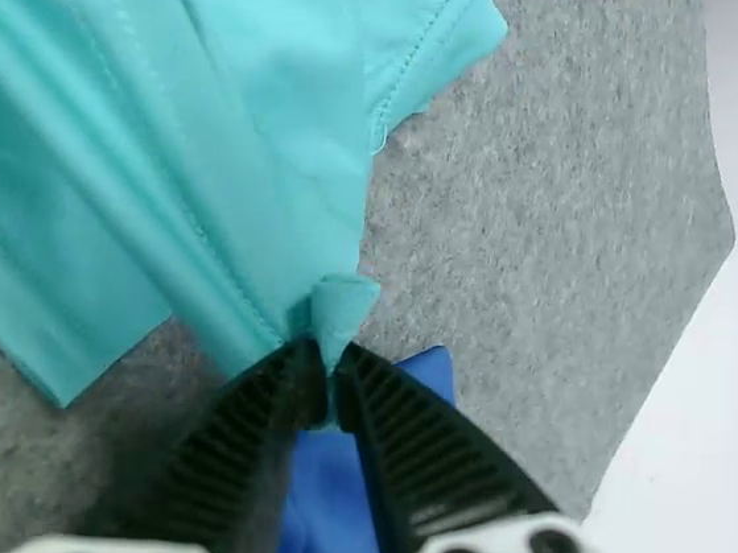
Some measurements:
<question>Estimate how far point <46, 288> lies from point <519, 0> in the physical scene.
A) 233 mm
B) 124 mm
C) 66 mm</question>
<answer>A</answer>
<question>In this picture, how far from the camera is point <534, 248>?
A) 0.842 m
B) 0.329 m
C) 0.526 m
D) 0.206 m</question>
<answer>B</answer>
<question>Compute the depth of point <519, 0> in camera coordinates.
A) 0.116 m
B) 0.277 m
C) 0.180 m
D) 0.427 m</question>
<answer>B</answer>
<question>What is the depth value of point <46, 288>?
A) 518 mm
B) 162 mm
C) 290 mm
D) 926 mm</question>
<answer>B</answer>
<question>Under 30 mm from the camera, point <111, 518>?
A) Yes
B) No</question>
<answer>B</answer>
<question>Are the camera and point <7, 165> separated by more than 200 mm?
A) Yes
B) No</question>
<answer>B</answer>
